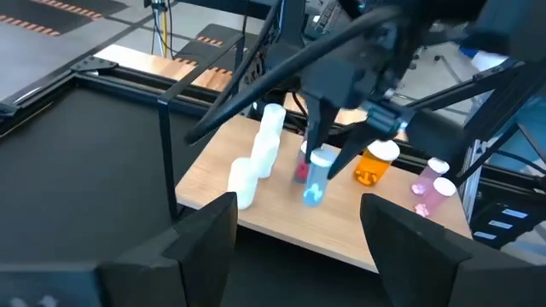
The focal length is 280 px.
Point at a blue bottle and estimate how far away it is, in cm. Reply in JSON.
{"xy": [315, 184], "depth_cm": 29.5}
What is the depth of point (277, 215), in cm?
34.5
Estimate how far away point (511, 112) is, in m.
0.413
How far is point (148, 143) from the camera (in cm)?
44.6
